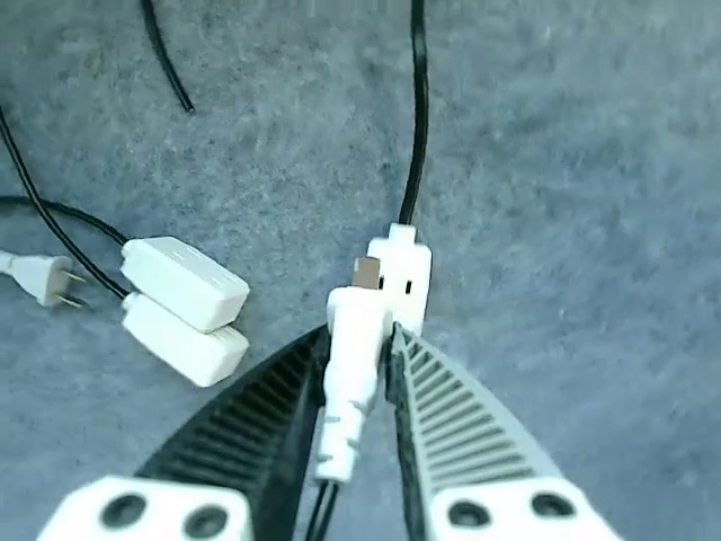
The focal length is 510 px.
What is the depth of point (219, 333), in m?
0.22
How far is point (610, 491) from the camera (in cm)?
24.5
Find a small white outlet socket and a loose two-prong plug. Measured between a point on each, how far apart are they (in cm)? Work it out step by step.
Small white outlet socket: pixel (408, 276), depth ≈ 21.4 cm
Loose two-prong plug: pixel (39, 278), depth ≈ 23.2 cm
Offset in the image plane ≈ 16.5 cm
Depth offset = 23.2 - 21.4 = 1.8 cm
Total distance = √(offset in the image plane² + depth offset²) = √(16.5² + 1.8²) = 16.6 cm
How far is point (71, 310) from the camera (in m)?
0.24
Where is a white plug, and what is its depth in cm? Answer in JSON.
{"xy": [350, 378], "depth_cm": 11.6}
